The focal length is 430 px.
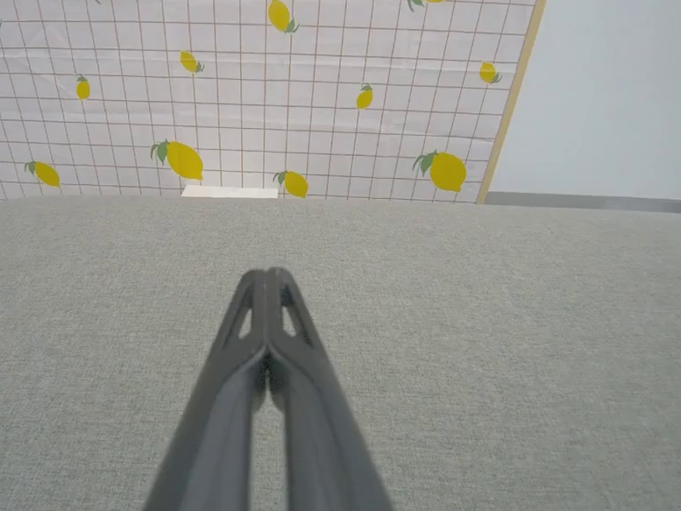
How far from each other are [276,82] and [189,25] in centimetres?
20.0

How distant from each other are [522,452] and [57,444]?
0.244m

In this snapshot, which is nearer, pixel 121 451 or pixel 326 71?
pixel 121 451

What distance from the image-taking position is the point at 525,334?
31.4cm

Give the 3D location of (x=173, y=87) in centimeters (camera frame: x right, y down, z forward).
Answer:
(-34.1, -35.2, 83.1)

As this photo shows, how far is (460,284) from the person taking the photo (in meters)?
0.354

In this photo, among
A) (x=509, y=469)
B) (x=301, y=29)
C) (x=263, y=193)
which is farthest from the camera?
(x=263, y=193)

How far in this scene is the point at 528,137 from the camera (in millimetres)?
1181

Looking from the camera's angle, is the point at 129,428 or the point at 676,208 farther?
the point at 676,208

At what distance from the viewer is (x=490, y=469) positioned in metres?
0.230

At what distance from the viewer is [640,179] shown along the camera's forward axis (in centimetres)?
128.9

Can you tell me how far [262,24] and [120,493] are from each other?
0.824 metres

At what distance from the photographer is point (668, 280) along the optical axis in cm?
39.9

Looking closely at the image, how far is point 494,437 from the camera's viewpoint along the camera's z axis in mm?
244

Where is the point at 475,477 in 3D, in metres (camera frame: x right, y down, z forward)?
(0.065, 0.110, 0.225)

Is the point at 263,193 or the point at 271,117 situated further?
the point at 263,193

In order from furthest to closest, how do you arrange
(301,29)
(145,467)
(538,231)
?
(301,29)
(538,231)
(145,467)

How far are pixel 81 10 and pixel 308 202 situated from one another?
2.189 ft

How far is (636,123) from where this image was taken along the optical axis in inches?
46.93

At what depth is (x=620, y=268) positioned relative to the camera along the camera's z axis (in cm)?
40.6

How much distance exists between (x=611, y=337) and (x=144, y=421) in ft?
1.008

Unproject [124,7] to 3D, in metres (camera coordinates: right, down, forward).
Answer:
(-0.405, -0.477, 0.737)

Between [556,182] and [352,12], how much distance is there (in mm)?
758
